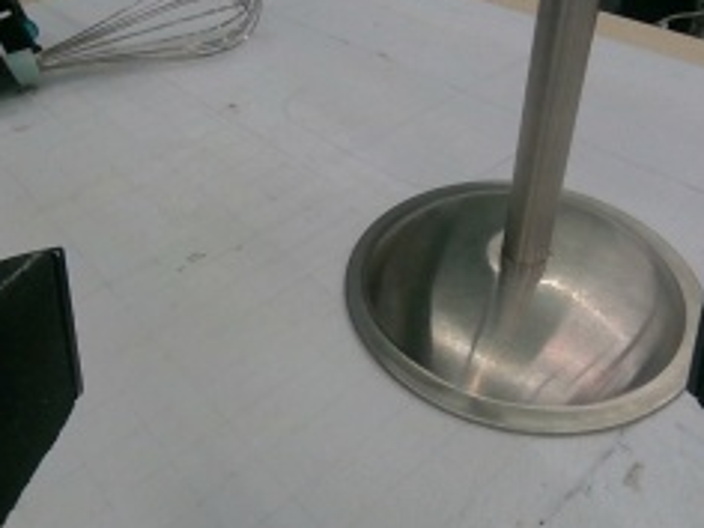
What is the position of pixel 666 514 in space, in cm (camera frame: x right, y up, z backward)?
(9.6, -7.7, -20.6)

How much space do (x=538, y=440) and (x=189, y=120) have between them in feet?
0.930

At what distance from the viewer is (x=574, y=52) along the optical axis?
0.202 metres

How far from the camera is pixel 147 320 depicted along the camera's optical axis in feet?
0.896

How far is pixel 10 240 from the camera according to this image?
317mm

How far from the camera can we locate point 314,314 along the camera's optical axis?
272 mm

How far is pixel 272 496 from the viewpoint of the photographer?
213 millimetres

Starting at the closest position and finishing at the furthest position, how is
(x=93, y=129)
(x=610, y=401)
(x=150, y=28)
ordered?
(x=610, y=401)
(x=93, y=129)
(x=150, y=28)

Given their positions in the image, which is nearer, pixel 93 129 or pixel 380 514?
pixel 380 514

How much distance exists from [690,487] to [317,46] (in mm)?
373

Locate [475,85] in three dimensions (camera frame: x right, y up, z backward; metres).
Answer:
(0.079, 0.115, -0.418)

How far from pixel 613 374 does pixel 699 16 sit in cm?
168.0

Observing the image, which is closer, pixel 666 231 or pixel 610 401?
pixel 610 401

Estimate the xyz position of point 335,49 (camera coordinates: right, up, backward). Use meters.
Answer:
(-0.013, 0.157, -0.469)

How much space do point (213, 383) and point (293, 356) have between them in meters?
0.033

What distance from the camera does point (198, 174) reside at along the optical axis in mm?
354

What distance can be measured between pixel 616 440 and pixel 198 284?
0.177m

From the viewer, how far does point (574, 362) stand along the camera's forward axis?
24.4cm

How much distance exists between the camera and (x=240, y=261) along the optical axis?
0.299m

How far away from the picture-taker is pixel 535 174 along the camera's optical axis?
0.237 m

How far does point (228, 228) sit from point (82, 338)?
0.288 feet

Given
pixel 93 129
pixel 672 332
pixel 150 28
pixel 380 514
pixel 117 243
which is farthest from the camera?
pixel 150 28

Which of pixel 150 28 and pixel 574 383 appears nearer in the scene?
pixel 574 383
